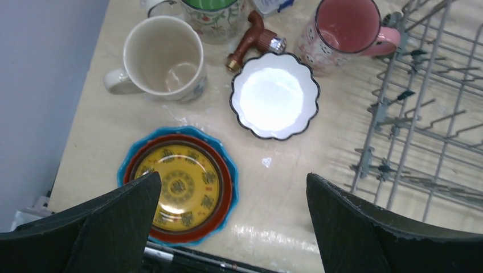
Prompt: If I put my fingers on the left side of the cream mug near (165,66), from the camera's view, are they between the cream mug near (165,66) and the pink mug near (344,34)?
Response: no

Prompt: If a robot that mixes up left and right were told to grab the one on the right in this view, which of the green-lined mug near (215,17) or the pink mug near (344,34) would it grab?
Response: the green-lined mug

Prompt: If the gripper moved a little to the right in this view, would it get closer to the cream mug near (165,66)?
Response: no

